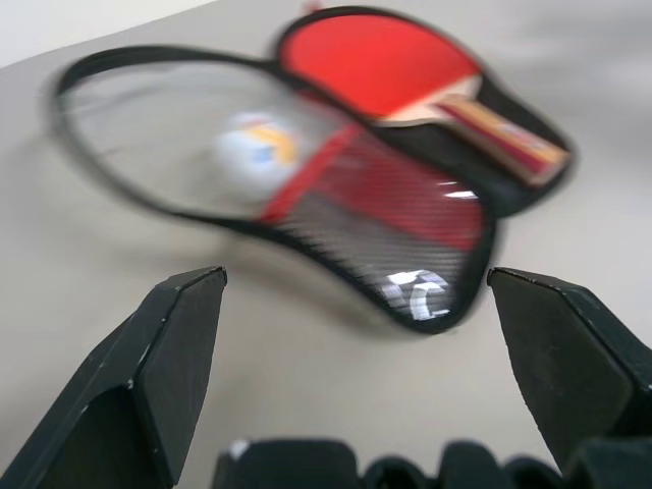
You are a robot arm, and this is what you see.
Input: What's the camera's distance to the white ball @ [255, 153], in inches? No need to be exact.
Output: Around 8 inches.
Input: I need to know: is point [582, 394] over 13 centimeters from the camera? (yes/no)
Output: No
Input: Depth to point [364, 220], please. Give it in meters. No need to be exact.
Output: The camera is 0.21 meters from point [364, 220].
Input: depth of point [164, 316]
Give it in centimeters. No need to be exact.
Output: Roughly 7 centimeters.
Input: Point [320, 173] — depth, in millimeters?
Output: That's 218 millimeters.
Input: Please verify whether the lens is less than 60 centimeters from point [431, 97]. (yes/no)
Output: Yes
